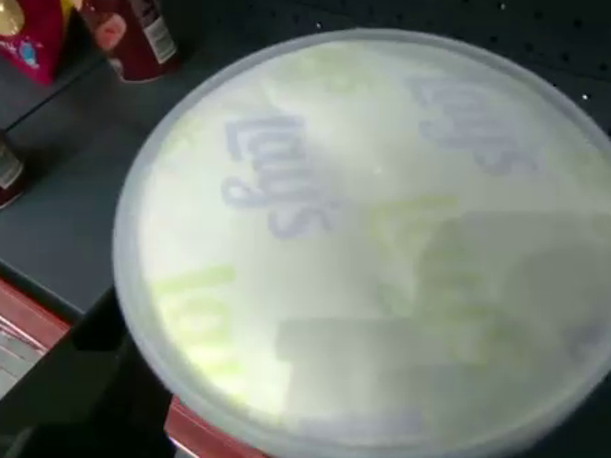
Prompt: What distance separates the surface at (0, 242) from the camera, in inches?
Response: Close to 13.0 in.

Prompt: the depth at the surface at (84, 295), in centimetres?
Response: Estimated at 29.5 cm.

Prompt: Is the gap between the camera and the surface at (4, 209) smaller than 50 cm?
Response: yes

